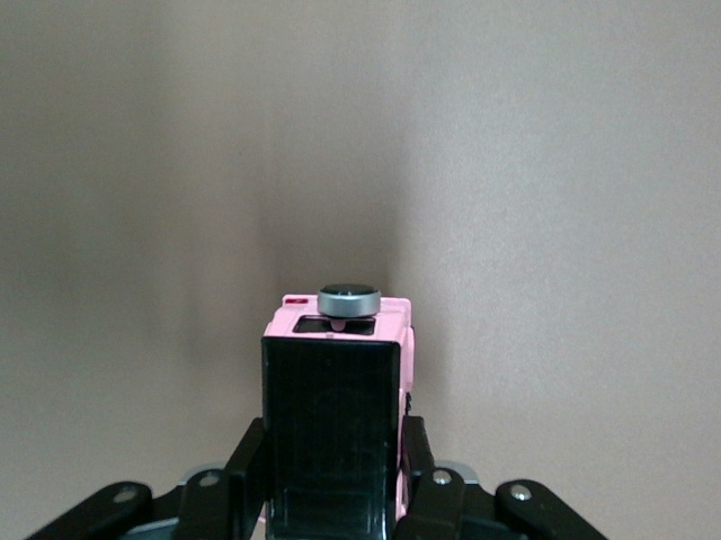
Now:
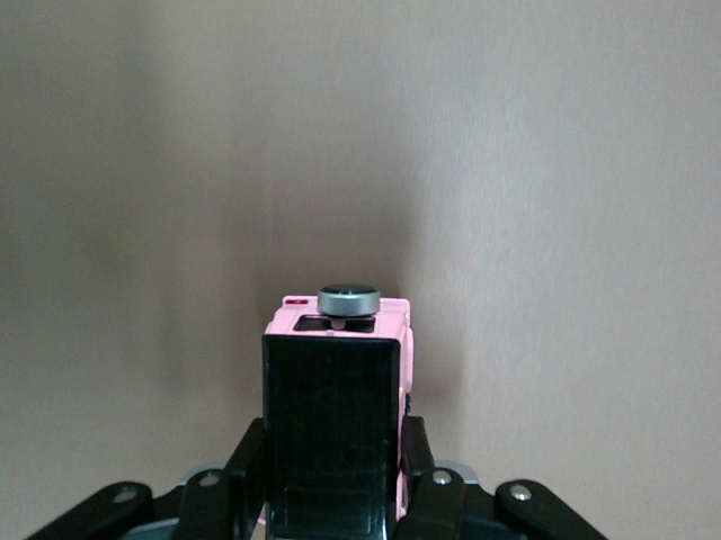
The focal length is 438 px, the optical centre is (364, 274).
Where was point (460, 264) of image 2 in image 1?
[454, 260]
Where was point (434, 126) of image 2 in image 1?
[429, 127]
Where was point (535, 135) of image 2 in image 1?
[527, 135]
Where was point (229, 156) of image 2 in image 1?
[236, 157]
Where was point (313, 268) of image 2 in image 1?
[315, 262]
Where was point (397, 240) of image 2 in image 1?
[394, 236]
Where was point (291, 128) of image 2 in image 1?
[294, 131]
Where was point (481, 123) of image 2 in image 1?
[474, 124]
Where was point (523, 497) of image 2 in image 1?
on the gripper
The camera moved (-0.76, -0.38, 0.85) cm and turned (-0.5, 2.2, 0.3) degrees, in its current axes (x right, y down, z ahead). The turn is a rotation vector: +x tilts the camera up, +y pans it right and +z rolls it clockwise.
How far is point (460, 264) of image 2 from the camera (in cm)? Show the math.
Match in image 1: (454, 260)
Lens distortion: small
With the camera's turn undone = (454, 260) rotated by (0.5, -2.2, -0.3) degrees = (437, 256)
Disparity in x = 437 - 460 = -23 px
Pixels from centre = 437 - 364 = 73 px
Depth = (focal length * move right - pixels from centre * move ahead) / disparity = (438 * (-0.76) - 73 * 0.85) / (-23) = (-332.88 - 62.05) / (-23) = -394.93 / (-23) = 17.2 cm
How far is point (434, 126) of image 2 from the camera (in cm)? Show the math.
Match in image 1: (429, 127)
Lens distortion: small
With the camera's turn undone = (429, 127) rotated by (0.5, -2.2, -0.3) degrees = (411, 123)
Disparity in x = 411 - 434 = -23 px
Pixels from centre = 411 - 364 = 47 px
Depth = (focal length * move right - pixels from centre * move ahead) / disparity = (438 * (-0.76) - 47 * 0.85) / (-23) = (-332.88 - 39.95) / (-23) = -372.83 / (-23) = 16.2 cm
